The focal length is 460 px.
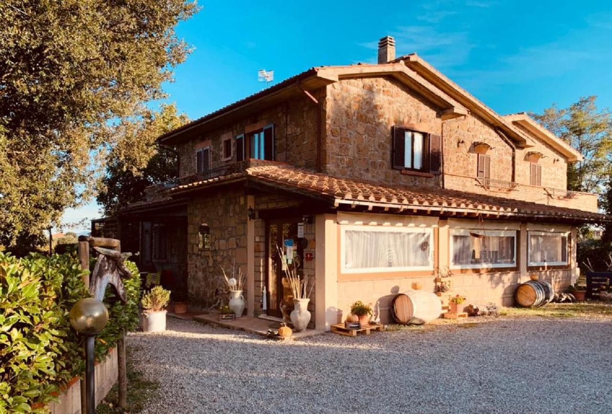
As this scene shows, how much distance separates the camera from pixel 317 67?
424 inches

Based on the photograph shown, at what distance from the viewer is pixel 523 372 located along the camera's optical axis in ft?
21.2

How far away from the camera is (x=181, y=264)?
16.2m

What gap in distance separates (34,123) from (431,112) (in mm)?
11180

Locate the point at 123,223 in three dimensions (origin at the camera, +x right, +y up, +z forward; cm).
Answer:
(-728, -64, 1812)

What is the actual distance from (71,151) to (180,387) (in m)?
9.47

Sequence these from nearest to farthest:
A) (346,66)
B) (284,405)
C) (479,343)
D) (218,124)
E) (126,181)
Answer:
1. (284,405)
2. (479,343)
3. (346,66)
4. (218,124)
5. (126,181)

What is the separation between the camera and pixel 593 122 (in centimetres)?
3127

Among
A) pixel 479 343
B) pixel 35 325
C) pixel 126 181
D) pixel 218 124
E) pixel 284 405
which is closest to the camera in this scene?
pixel 35 325

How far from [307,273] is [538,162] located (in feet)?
50.0

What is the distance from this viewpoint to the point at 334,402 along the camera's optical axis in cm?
520

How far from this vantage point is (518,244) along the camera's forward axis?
13.5 metres

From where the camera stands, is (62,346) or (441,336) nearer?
(62,346)

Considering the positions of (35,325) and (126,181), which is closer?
(35,325)

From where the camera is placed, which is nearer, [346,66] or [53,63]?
[53,63]

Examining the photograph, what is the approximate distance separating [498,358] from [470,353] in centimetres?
44

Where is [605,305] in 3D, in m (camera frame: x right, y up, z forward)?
(8.97, -2.96, 13.63)

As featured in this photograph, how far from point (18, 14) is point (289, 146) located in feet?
21.7

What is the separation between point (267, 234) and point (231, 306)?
1.87m

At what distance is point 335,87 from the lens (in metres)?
11.7

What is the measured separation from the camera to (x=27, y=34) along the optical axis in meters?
8.89

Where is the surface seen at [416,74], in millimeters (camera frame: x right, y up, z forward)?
(3241, 3885, 13328)

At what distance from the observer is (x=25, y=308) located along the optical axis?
124 inches
